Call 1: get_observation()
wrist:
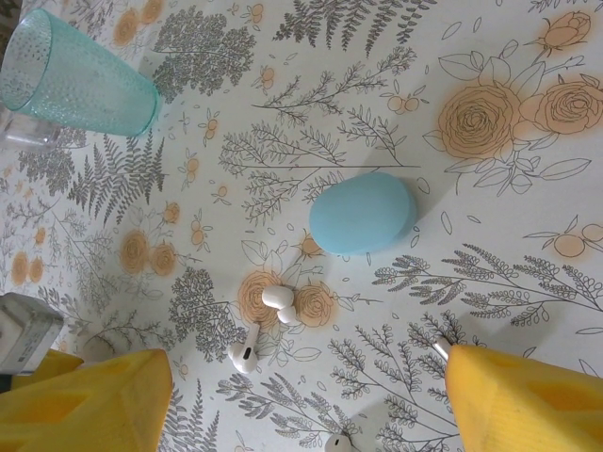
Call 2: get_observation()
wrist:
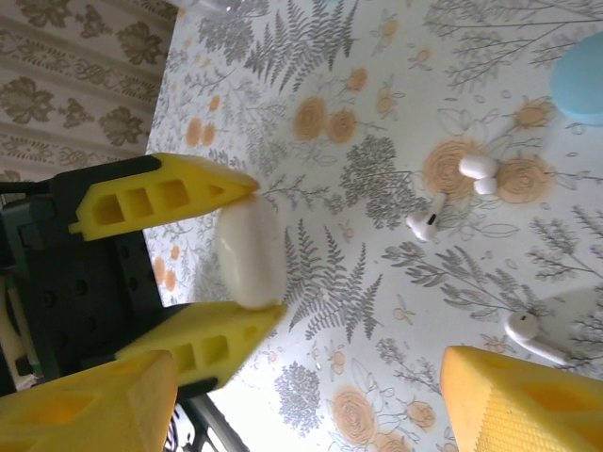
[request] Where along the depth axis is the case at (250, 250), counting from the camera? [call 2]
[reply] 136 millimetres.
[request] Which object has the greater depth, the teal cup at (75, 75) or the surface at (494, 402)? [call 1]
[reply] The teal cup at (75, 75).
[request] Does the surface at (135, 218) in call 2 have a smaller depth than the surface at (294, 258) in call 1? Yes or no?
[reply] Yes.
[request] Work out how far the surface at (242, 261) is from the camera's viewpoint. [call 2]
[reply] 136 millimetres.
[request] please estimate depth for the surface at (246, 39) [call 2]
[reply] 423 millimetres.
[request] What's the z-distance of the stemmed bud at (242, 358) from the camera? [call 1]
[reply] 238 millimetres.
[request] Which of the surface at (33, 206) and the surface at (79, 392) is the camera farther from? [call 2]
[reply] The surface at (33, 206).
